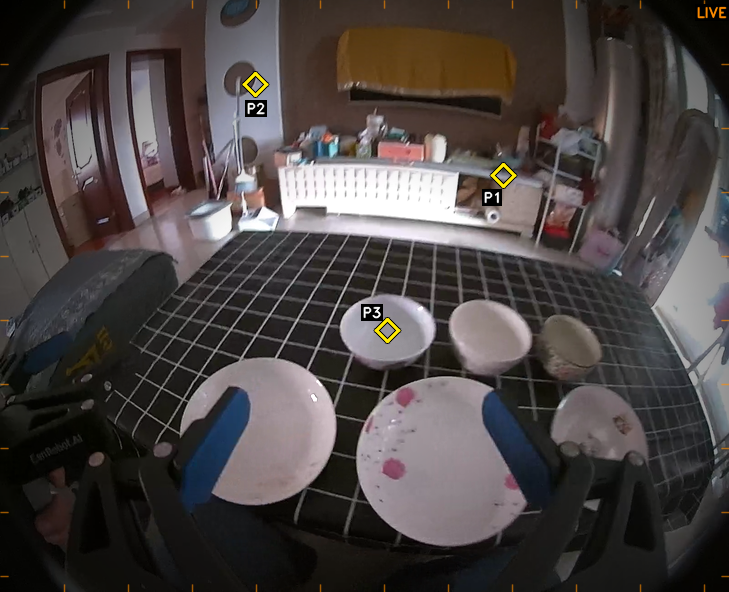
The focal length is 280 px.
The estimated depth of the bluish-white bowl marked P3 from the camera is 35.6 centimetres.
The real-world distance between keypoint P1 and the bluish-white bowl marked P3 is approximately 151.0 centimetres.
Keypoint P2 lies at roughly 137.9 centimetres from the camera.
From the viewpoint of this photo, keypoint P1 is 136.1 centimetres away.
